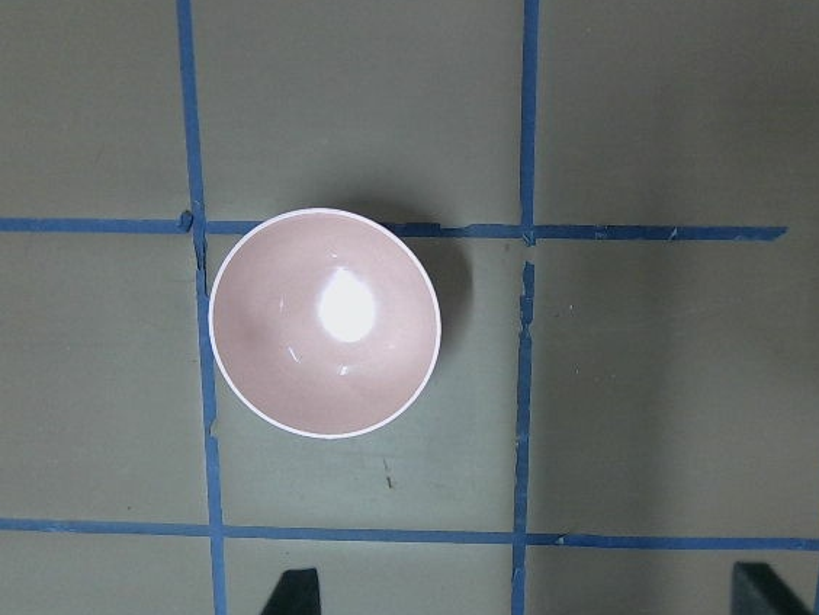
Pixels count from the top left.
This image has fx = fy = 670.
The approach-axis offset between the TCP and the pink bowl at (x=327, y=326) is 0.341 m.
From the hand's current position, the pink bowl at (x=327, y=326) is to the left.
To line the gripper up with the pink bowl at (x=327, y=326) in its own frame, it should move 0.117 m to the left and 0.034 m up.
